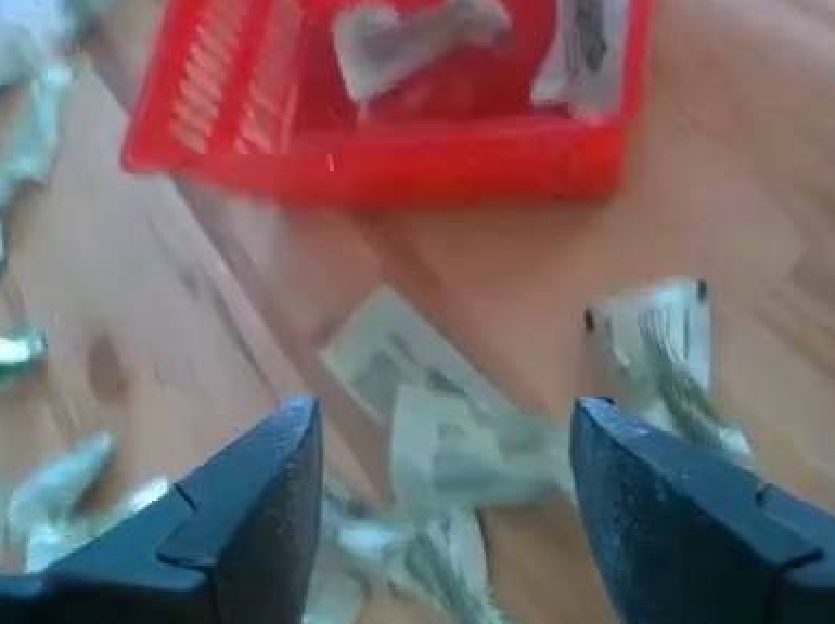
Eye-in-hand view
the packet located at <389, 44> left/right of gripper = left
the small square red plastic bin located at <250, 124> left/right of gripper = left
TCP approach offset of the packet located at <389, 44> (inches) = 6.4
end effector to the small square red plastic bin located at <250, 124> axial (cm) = 15.1
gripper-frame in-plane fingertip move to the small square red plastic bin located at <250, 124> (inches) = left: 2.3 and up: 1.1
